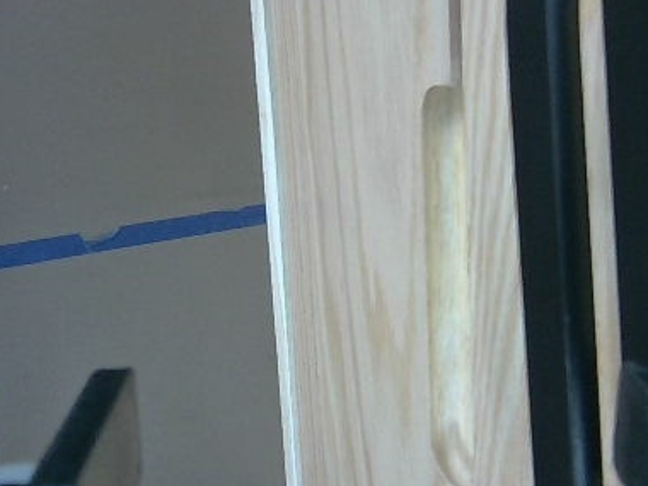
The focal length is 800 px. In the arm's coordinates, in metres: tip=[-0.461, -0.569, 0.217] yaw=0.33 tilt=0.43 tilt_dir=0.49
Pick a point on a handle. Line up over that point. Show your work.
Handle: at (551, 220)
Spot straight below the gripper: (156, 227)
Offset right in the picture ≈ 0.023 m
Offset up in the picture ≈ 0.036 m
Picture right, in the arm's axes = (cos(yaw), sin(yaw)) = (cos(0.33), sin(0.33)) = (0.946, 0.324)
Picture up, in the arm's axes = (-sin(yaw), cos(yaw)) = (-0.324, 0.946)
Move = offset right × picture right + offset up × picture up = 0.023 × (0.946, 0.324) + 0.036 × (-0.324, 0.946) = (0.010, 0.042) m
Goal = tip + move = (-0.461, -0.569) + (0.010, 0.042) = (-0.451, -0.527) m
Distance to move = √(0.010² + 0.042²) = 0.043 m
Already lined up (within 0.02 m)? 0.043 ≥ 0.02, so no
